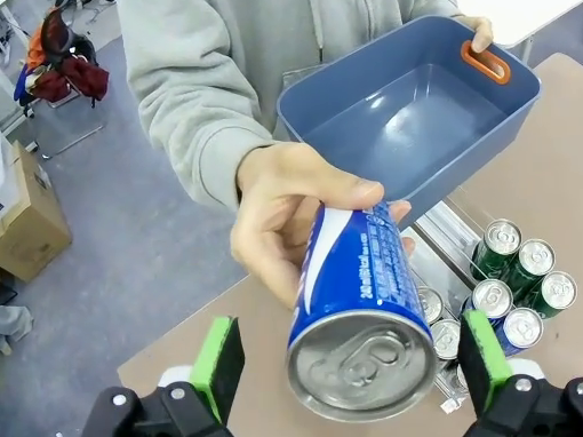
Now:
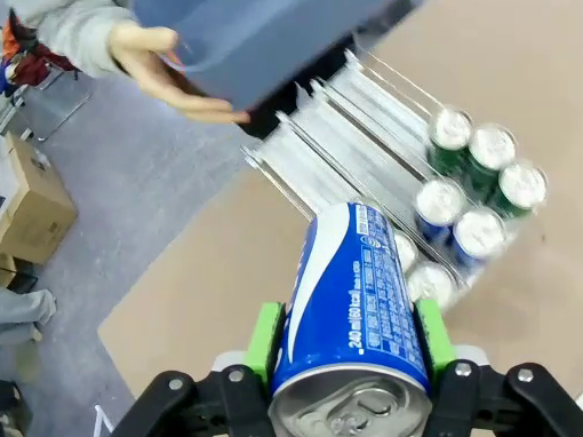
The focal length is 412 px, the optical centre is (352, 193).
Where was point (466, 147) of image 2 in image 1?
[516, 254]
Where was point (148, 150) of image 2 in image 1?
[154, 195]
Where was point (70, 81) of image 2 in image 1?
[85, 106]
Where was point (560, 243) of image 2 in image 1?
[570, 340]
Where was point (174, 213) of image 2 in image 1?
[172, 263]
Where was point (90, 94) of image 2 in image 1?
[103, 125]
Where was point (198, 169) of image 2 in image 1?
[203, 225]
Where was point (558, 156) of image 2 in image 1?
[574, 267]
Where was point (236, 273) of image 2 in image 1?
[277, 338]
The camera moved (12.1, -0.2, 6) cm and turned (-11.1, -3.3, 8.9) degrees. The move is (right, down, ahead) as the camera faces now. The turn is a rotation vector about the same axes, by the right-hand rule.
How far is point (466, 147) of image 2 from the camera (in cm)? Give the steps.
Match in image 1: (516, 254)
Lens distortion: too large to triangulate
Estimated depth ≈ 44.6 cm
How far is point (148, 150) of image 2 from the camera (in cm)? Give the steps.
Match in image 1: (154, 195)
Lens distortion: too large to triangulate
Estimated depth ≈ 181.5 cm
